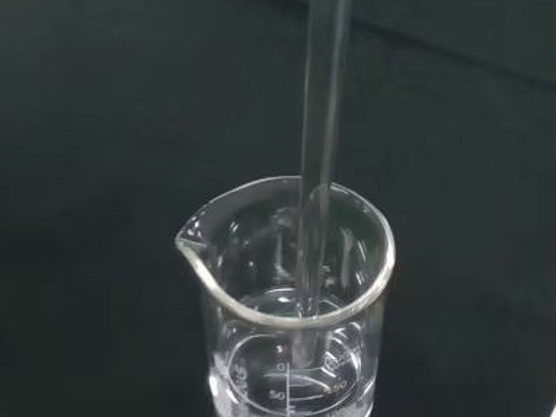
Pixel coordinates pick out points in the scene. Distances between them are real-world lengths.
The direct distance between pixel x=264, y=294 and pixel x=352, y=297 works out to forty millimetres.
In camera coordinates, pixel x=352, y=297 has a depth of three hundred twenty-two millimetres.
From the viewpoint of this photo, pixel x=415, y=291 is four hundred three millimetres away.
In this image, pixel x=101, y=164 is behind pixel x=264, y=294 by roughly one hundred sixteen millimetres.
